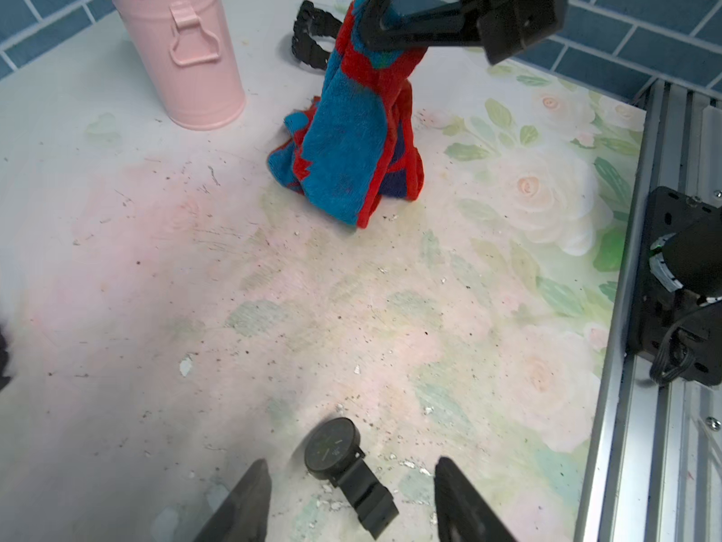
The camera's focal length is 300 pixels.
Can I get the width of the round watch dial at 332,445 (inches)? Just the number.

1.6

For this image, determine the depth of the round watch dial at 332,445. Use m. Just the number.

0.199

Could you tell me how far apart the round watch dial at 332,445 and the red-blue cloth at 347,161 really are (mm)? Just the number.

195

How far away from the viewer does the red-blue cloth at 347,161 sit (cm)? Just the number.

24.0

